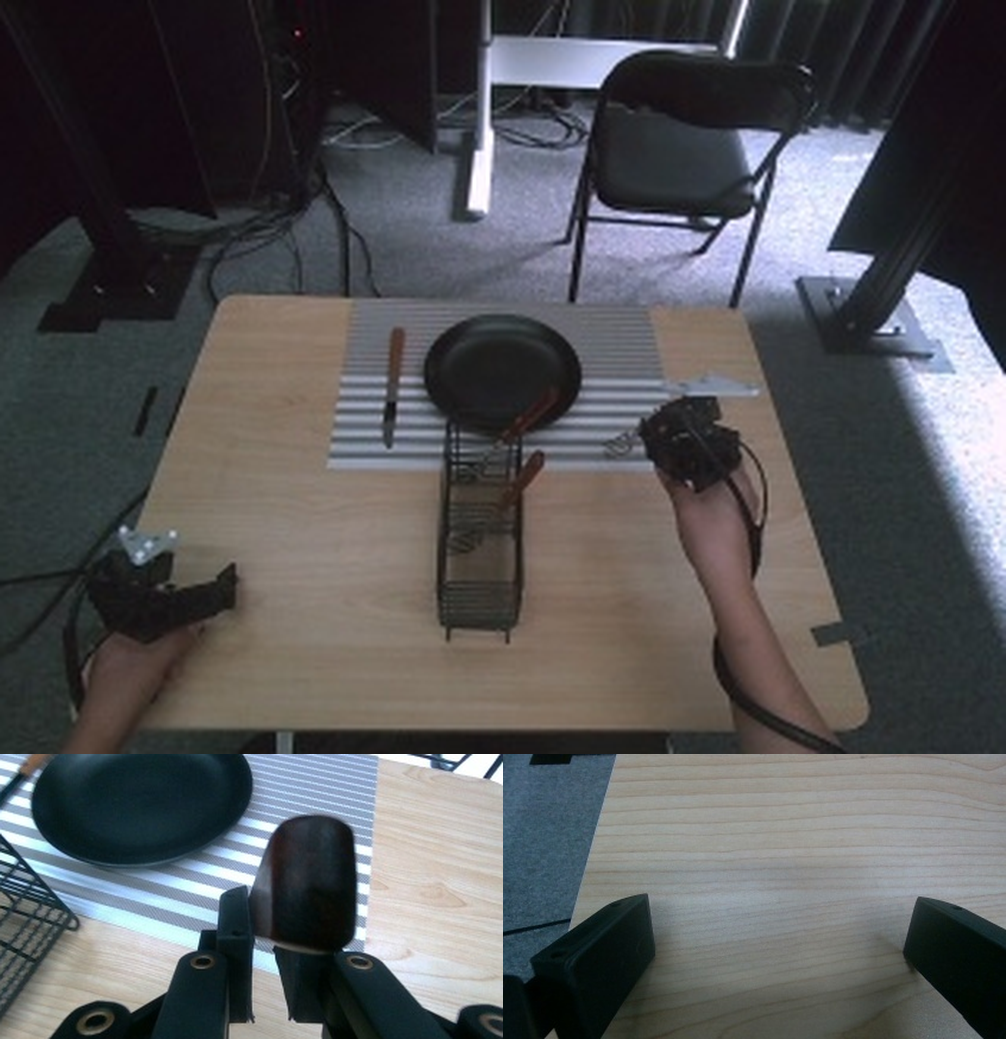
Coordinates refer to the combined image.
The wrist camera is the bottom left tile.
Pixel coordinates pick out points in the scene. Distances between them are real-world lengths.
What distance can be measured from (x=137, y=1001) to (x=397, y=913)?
0.224m

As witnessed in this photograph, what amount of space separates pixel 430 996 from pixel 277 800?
0.229 meters

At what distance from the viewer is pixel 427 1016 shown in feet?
0.187

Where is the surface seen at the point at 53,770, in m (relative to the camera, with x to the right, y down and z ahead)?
(-0.204, -0.130, 0.307)

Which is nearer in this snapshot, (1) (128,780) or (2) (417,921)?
(2) (417,921)

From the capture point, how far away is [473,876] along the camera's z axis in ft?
0.991

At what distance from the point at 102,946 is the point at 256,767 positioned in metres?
0.256

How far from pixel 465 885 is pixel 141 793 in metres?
0.325

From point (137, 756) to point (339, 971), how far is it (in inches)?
14.05

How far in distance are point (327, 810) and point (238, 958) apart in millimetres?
285

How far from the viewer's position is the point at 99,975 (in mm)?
228

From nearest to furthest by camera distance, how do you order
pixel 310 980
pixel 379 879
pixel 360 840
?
pixel 310 980 < pixel 379 879 < pixel 360 840

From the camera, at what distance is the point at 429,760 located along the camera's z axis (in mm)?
1415

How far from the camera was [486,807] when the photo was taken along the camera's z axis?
1.155 ft

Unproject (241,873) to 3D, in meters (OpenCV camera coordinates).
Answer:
(-0.010, -0.021, 0.284)

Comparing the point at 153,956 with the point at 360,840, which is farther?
the point at 360,840

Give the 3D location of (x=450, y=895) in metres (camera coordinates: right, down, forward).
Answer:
(0.178, -0.001, 0.289)

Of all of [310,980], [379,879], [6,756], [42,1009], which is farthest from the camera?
[6,756]

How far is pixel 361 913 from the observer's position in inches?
10.74

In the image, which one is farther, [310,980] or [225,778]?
[225,778]

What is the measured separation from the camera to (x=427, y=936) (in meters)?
0.266

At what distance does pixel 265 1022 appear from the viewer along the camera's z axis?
0.221 metres

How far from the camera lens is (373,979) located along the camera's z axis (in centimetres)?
6.7
